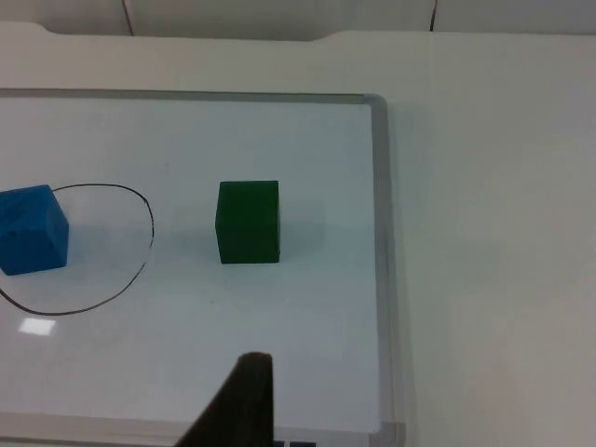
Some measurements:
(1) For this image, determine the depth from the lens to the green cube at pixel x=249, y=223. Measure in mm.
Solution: 434 millimetres
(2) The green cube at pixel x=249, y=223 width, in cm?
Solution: 4.9 centimetres
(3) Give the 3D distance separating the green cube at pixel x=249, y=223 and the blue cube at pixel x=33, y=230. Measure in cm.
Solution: 16.5 centimetres
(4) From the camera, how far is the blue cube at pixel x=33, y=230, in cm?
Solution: 43.7 centimetres
